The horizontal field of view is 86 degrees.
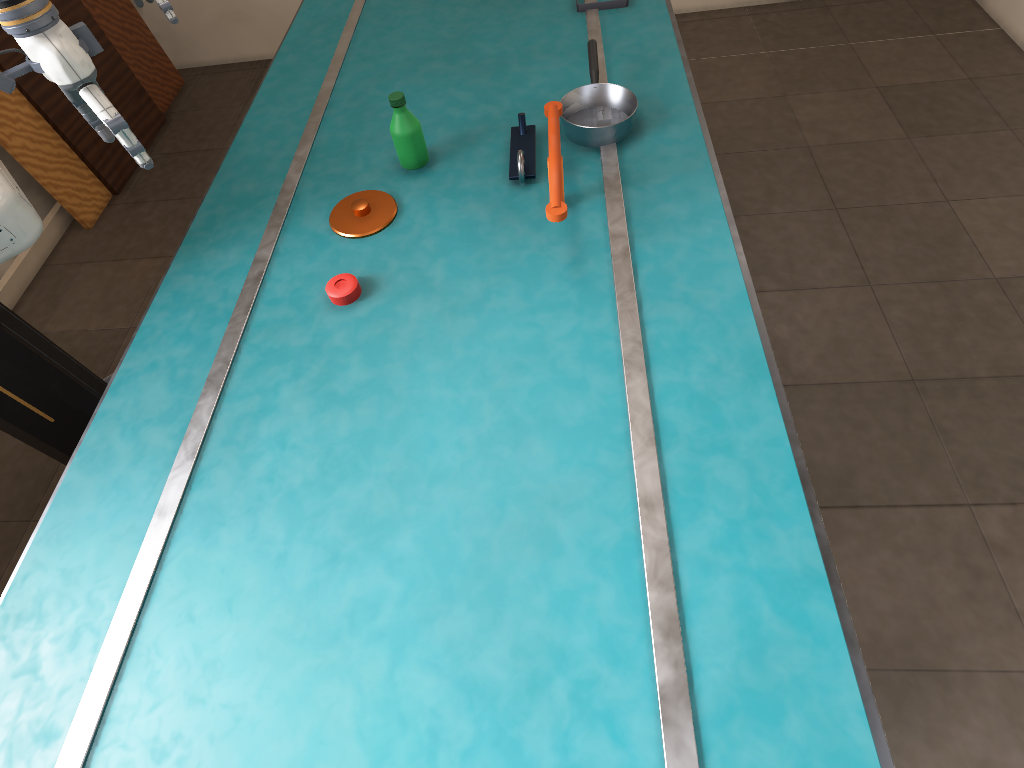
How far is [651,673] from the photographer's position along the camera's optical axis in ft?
2.078

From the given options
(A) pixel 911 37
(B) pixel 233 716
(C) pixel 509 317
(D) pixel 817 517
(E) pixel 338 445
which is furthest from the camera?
(A) pixel 911 37

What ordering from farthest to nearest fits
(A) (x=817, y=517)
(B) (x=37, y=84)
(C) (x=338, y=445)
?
(B) (x=37, y=84)
(C) (x=338, y=445)
(A) (x=817, y=517)

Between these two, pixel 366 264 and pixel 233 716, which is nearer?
pixel 233 716

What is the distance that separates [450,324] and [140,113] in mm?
3007

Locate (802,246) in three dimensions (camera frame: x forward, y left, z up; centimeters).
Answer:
(205.9, -108.1, 51.2)

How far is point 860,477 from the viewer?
1.561m

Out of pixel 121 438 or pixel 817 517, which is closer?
pixel 817 517

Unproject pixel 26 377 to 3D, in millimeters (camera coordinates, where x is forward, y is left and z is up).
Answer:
(1273, 1118, 15)

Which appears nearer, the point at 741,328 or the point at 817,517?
the point at 817,517

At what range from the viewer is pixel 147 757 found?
644 millimetres

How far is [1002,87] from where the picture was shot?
7.994 ft

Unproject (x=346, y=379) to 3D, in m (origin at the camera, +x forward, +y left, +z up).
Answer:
(0.915, 0.274, 0.007)

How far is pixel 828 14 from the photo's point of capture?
2932mm

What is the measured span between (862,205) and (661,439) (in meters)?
1.927

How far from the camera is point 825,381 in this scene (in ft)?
5.708

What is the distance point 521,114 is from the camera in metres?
1.189

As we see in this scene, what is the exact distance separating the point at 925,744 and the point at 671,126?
1.466 meters

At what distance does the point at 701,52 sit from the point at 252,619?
323.4 cm

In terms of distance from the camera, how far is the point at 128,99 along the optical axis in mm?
2847

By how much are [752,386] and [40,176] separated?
2.994 metres

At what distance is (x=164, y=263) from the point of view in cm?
242.1

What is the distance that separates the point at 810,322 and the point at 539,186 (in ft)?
4.001
